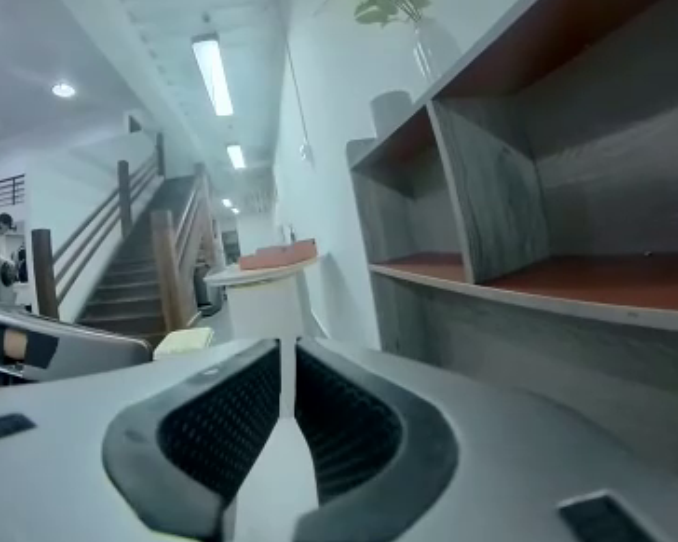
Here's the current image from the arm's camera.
<question>For point (x=47, y=222) and point (x=47, y=354), how much farther from the camera is the first?</question>
<answer>197 centimeters.</answer>
<question>Depth estimate for point (x=382, y=313), please.</question>
<answer>62 centimeters.</answer>
<question>which is deeper point (x=211, y=108) or point (x=148, y=34)</question>
<answer>Point (x=211, y=108).</answer>
<question>Of the two, point (x=43, y=284) and point (x=423, y=148), which is closest to the camera?</question>
<answer>Point (x=423, y=148).</answer>
<question>What's the length of the vector from point (x=148, y=34) to point (x=47, y=354)?</question>
<answer>261 centimeters.</answer>
